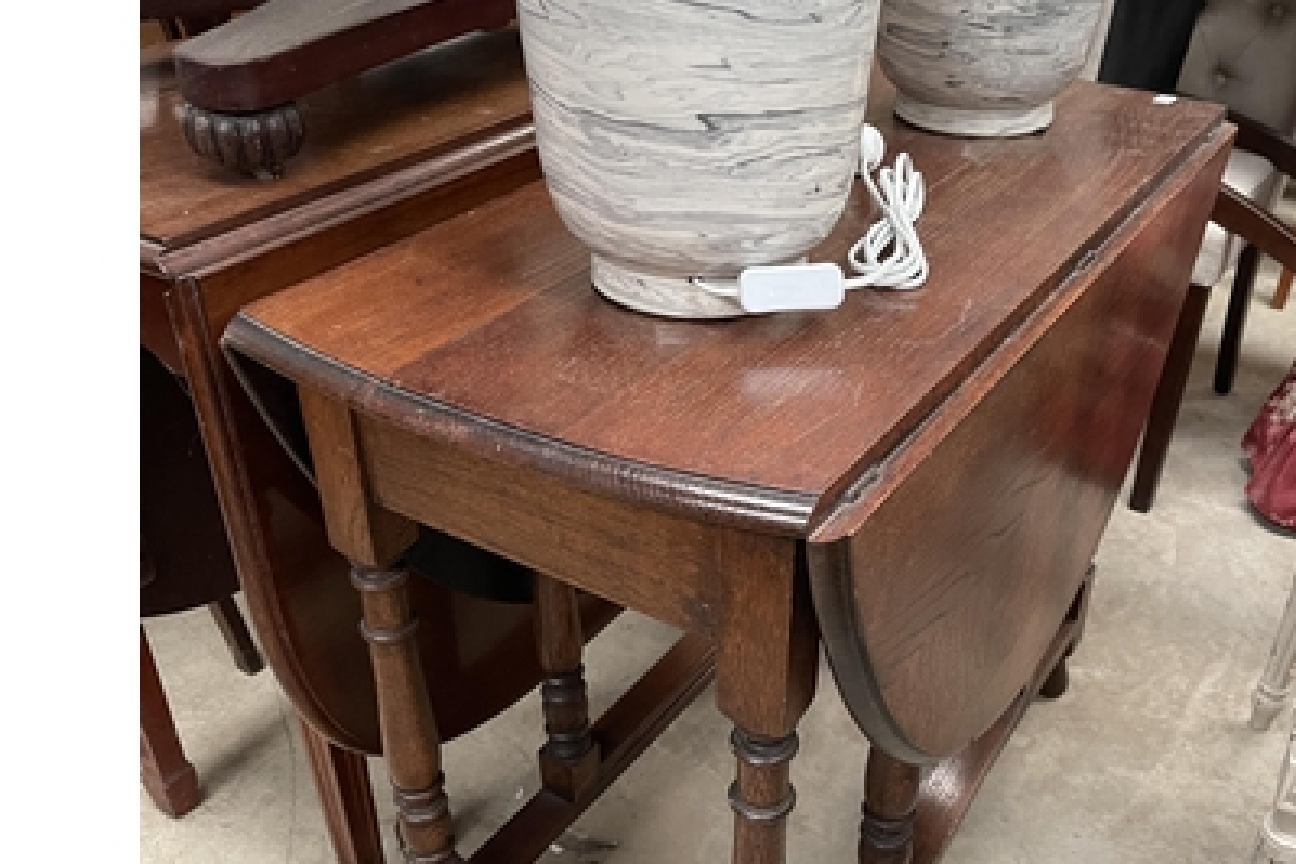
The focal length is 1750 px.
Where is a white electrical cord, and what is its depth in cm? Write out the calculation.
Location: (865, 254)
Opposite edges: (748, 313), (924, 193)
Size in the image = √((924 − 748)² + (313 − 193)²) = 213 px
True size ≈ 20.3 cm
Distance from the camera = focal length × true size ÷ size in the image = 1750 × 20.3 ÷ 213 = 166.8 cm
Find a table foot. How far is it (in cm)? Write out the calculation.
Location: (245, 138)
Opposite edges: (183, 134), (303, 141)
Size in the image = √((303 − 183)² + (141 − 134)²) = 120 px
True size ≈ 11.6 cm
Distance from the camera = focal length × true size ÷ size in the image = 1750 × 11.6 ÷ 120 = 169.2 cm
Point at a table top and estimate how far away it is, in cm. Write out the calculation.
Location: (735, 378)
Opposite edges: (258, 358), (1213, 154)
Size in the image = √((1213 − 258)² + (358 − 154)²) = 977 px
True size ≈ 87.9 cm
Distance from the camera = focal length × true size ÷ size in the image = 1750 × 87.9 ÷ 977 = 157.4 cm
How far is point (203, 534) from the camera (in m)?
2.269
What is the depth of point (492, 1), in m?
1.885
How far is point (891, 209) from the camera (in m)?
1.696
